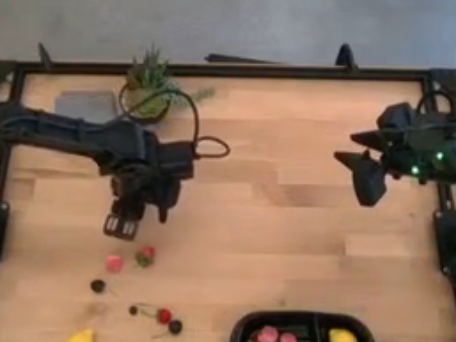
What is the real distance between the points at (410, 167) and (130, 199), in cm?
46.1
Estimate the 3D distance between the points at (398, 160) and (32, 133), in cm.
50.9
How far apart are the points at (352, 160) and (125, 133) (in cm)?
34.4
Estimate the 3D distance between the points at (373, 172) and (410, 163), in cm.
5.9
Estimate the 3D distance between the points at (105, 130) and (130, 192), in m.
0.163
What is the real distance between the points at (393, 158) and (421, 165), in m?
0.044
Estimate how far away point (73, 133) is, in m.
0.773
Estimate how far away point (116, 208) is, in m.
1.011
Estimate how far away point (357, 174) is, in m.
0.795
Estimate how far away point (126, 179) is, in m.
0.896
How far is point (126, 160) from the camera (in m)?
0.818
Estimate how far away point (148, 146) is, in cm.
88.8
